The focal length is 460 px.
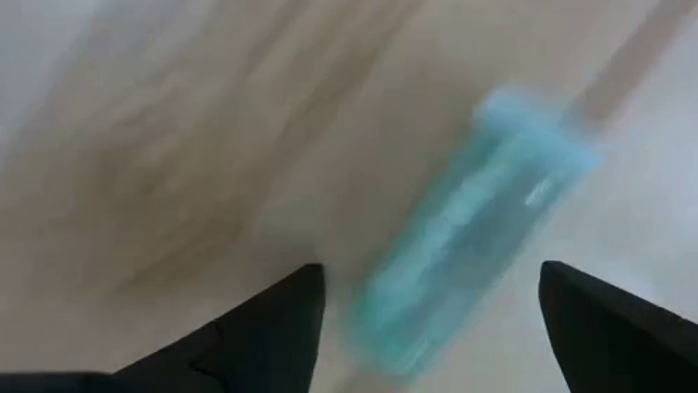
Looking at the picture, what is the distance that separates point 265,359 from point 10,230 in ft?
0.210

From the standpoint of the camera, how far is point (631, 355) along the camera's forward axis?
0.221ft

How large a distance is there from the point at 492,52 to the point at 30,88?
0.092 metres

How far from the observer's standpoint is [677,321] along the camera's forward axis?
0.226 feet

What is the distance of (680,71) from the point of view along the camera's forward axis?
0.103 m

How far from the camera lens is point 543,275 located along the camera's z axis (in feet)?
0.329

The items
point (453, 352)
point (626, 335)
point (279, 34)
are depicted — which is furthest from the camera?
point (453, 352)

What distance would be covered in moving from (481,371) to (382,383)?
2.8 cm

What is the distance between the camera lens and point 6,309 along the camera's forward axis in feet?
0.337

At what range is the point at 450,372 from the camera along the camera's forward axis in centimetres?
12.2

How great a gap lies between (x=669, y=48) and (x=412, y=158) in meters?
0.067

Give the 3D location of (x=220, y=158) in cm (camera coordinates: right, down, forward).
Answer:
(-2.7, -0.8, 9.8)

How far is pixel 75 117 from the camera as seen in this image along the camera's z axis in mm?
93

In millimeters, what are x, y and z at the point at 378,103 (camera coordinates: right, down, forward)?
(7, -20, 98)

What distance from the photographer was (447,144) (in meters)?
0.103

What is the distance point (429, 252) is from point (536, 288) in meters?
0.033

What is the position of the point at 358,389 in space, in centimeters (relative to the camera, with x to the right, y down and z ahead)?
(0.3, 5.1, 12.0)

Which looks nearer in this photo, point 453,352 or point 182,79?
point 182,79

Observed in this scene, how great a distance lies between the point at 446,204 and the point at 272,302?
47 millimetres

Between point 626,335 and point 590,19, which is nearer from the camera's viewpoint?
point 626,335

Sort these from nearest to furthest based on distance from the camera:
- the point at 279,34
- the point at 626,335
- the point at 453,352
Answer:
the point at 626,335 → the point at 279,34 → the point at 453,352

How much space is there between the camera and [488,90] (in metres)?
0.100

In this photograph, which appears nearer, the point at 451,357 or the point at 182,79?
the point at 182,79
